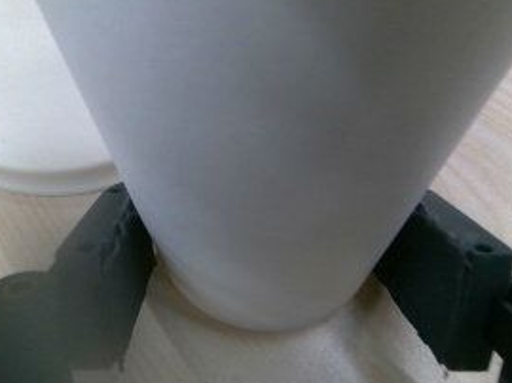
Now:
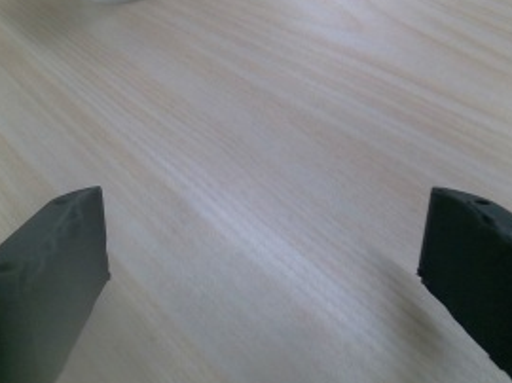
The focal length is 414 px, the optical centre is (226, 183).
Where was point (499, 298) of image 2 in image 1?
on the gripper
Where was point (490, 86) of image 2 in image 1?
out of view
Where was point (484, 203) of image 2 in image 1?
on the gripper
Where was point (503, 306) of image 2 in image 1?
on the gripper
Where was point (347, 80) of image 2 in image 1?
out of view
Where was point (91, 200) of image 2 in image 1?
on the gripper
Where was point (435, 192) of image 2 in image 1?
on the gripper
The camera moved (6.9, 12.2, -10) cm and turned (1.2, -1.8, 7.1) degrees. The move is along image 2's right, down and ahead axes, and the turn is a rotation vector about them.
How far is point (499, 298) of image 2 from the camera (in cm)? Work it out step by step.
Same point in image 1: it moves with the camera, so can't triangulate
Depth ~ 7.2 cm
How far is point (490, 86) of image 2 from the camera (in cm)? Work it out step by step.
Same point in image 1: out of view, so can't triangulate
Depth ~ 15.1 cm
